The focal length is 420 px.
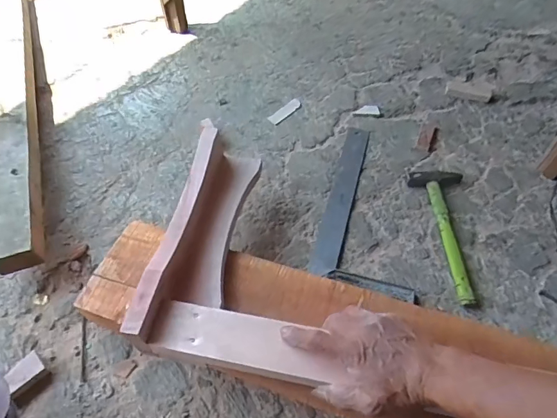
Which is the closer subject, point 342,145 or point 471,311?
point 471,311

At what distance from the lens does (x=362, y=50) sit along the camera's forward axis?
37.49 inches

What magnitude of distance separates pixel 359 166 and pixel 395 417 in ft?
1.372

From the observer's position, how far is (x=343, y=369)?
0.437 m

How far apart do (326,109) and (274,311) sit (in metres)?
0.460

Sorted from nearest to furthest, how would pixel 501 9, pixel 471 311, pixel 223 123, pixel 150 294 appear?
1. pixel 150 294
2. pixel 471 311
3. pixel 223 123
4. pixel 501 9

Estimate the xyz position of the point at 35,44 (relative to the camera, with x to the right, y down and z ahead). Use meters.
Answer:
(-0.601, -0.406, 1.004)

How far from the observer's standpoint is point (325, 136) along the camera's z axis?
806 mm

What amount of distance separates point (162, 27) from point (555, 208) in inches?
36.33

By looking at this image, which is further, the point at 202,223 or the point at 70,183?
the point at 70,183

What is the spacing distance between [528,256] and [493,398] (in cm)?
38.1

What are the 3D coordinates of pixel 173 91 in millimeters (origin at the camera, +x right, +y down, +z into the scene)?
(-230, -255, 899)

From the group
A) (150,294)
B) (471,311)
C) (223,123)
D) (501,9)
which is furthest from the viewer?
(501,9)

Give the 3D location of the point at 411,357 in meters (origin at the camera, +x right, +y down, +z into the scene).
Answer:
(0.129, 0.145, 0.415)

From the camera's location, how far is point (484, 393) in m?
0.354

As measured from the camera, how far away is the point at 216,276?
55.2cm

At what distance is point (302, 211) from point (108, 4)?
0.862m

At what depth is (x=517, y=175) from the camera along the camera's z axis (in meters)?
0.743

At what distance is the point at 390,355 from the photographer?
0.420m

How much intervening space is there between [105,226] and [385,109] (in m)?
0.576

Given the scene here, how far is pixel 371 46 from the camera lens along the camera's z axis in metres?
0.959

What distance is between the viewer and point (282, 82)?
897 mm
